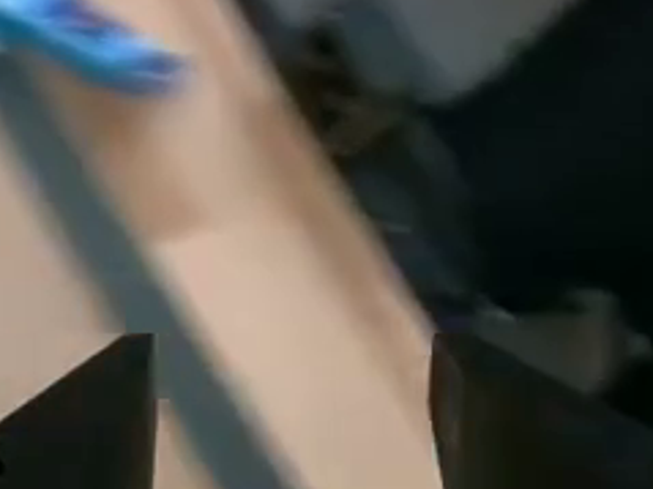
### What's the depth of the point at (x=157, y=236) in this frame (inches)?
Close to 13.1in.

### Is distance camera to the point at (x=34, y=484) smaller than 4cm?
Nope.

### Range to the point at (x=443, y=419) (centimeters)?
Around 10.3cm.

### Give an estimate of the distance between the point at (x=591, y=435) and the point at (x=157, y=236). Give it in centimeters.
They're about 26.7cm apart.

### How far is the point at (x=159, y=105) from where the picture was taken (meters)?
Approximately 0.340m.

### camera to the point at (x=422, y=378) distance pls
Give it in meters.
It's roughly 0.352m from the lens.

